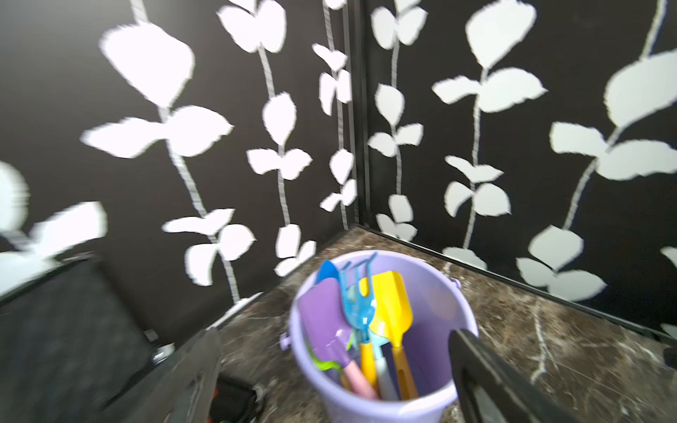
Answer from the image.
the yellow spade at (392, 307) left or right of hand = right
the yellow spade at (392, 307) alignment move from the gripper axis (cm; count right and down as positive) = (9.1, 20.3)
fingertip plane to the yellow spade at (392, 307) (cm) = 19.2
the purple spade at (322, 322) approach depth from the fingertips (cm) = 15.1
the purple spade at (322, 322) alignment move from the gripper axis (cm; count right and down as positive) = (-1.3, 18.1)
